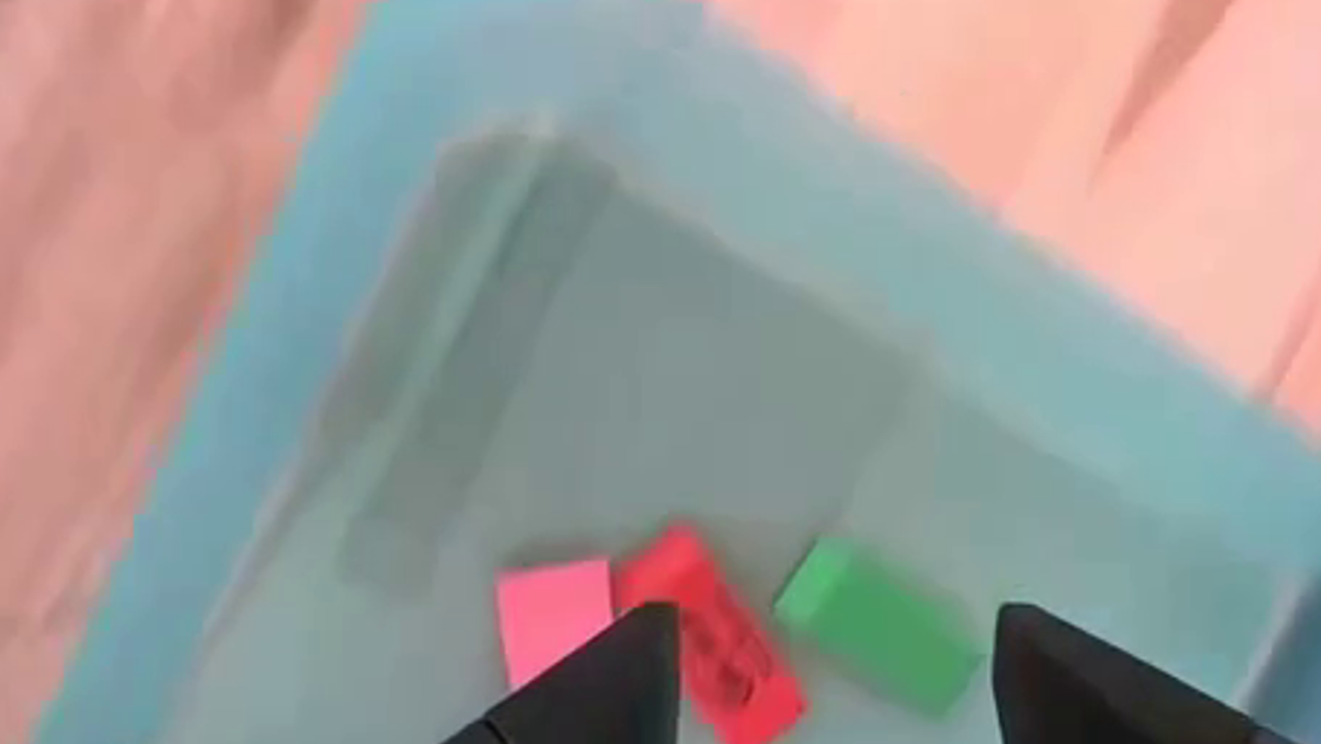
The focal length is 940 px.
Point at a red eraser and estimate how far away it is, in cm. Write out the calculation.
Location: (744, 693)
Edges: (644, 554), (783, 733)
Size in the image = √((783 − 644)² + (733 − 554)²) = 227 px
True size ≈ 5.0 cm
Distance = focal length × true size ÷ size in the image = 940 × 5.0 ÷ 227 = 20.7 cm
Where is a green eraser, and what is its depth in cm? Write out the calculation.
Location: (849, 605)
Edges: (853, 669), (911, 582)
Size in the image = √((911 − 853)² + (669 − 582)²) = 105 px
True size ≈ 2.4 cm
Distance = focal length × true size ÷ size in the image = 940 × 2.4 ÷ 105 = 21.5 cm
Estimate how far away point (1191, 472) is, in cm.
24.0
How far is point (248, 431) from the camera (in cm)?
16.8
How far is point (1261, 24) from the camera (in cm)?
22.1
